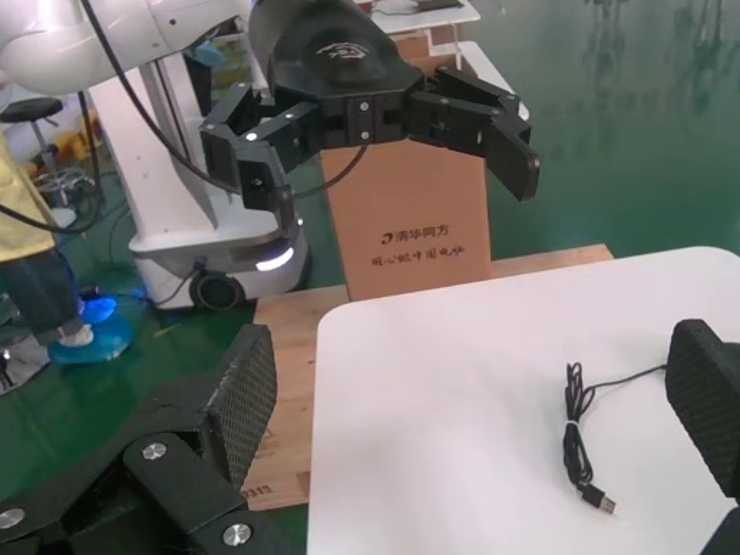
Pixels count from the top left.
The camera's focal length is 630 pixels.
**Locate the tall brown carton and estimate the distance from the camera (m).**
(x=413, y=228), 1.52 metres

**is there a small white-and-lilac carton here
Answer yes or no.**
No

